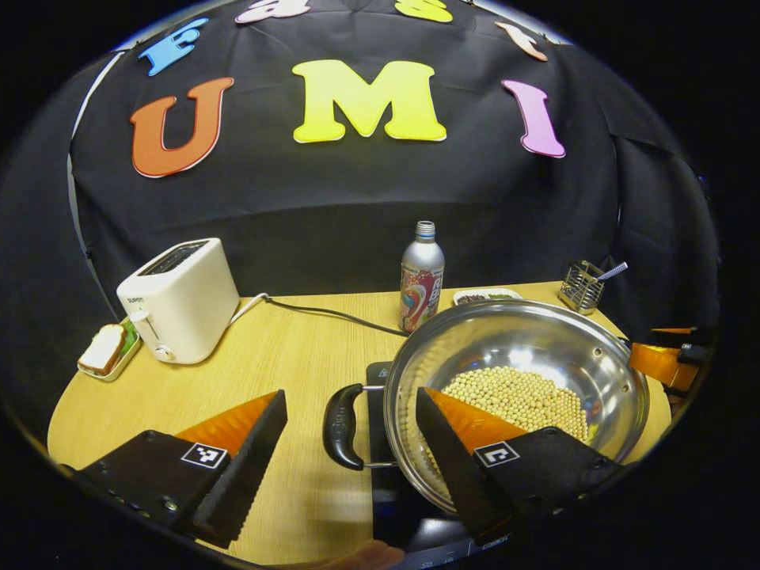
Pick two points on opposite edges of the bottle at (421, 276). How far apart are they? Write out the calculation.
Actual size ≈ 5.6 cm
Opposite edges: (401, 276), (442, 277)
Size in the image = √((442 - 401)² + (277 - 276)²) = 41 px
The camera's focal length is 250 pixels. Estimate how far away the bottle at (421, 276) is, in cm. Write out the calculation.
Distance = focal length × actual size / size in the image = 250 × 5.6 / 41 = 34.1 cm
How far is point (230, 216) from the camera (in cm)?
50.9
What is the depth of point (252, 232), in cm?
53.4
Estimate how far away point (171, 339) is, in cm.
28.2
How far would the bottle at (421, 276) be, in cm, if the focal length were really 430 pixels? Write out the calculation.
Distance = focal length × actual size / size in the image = 430 × 5.6 / 41 = 58.7 cm
